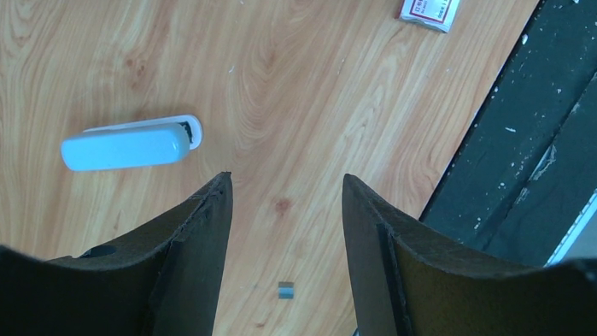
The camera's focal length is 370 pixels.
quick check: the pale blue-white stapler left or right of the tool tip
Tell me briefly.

With the gripper as reference, the pale blue-white stapler sits to the left.

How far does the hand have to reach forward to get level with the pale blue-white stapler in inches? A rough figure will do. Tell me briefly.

The axial distance from the jaws to the pale blue-white stapler is 3 inches.

